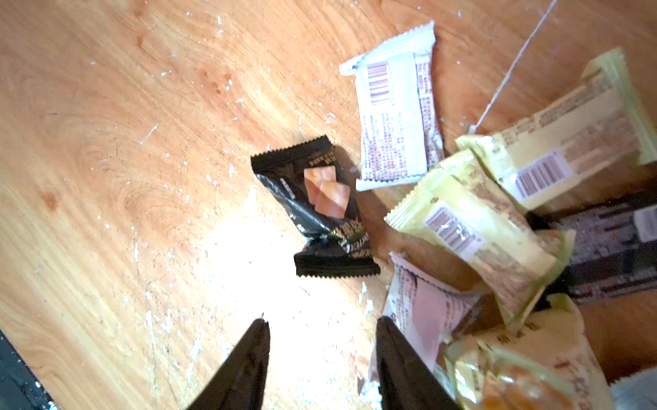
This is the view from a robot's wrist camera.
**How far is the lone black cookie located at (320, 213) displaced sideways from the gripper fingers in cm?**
Left: 0.2 cm.

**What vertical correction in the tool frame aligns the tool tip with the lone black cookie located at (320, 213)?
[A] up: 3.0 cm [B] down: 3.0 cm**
A

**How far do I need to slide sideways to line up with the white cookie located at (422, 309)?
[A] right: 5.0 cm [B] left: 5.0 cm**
A

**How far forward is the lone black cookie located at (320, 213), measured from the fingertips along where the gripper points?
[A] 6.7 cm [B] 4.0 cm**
B

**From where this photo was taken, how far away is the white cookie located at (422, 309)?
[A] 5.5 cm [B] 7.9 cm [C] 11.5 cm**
C

